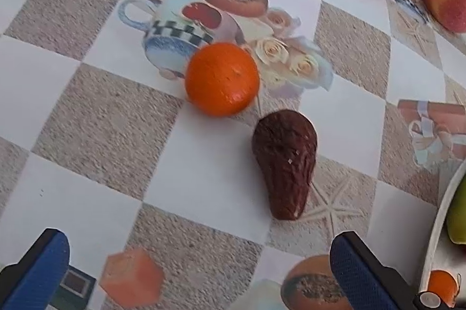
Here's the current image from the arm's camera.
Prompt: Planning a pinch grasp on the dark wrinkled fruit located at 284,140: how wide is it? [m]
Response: Something like 0.028 m.

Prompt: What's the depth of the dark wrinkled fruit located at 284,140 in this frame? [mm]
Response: Looks like 146 mm.

